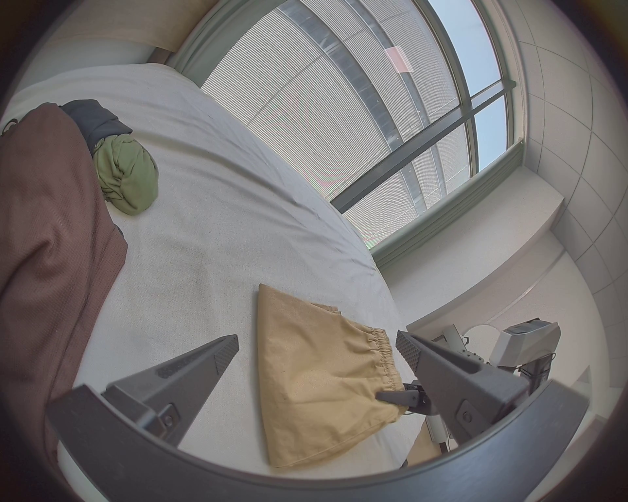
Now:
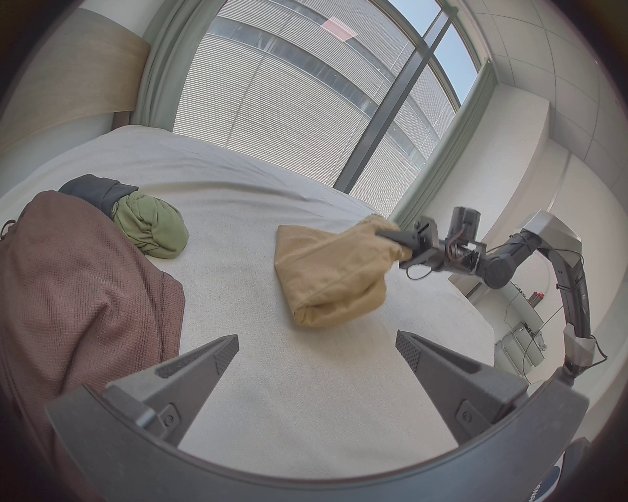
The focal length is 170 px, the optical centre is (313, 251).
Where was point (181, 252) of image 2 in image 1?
[142, 212]
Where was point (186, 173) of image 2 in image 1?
[190, 133]
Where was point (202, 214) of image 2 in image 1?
[182, 180]
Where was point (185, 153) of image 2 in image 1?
[200, 113]
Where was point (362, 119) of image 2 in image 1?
[384, 149]
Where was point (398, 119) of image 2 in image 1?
[416, 162]
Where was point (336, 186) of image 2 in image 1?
[333, 202]
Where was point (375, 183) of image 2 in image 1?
[372, 213]
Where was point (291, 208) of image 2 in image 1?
[277, 207]
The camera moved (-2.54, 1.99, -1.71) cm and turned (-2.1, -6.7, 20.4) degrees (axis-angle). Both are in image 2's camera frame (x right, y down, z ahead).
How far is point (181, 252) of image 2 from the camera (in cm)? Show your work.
In image 1: (142, 212)
Lens distortion: too large to triangulate
Estimated depth ~ 20.8 cm
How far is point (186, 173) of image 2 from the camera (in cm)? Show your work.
In image 1: (190, 133)
Lens distortion: too large to triangulate
Estimated depth ~ 37.2 cm
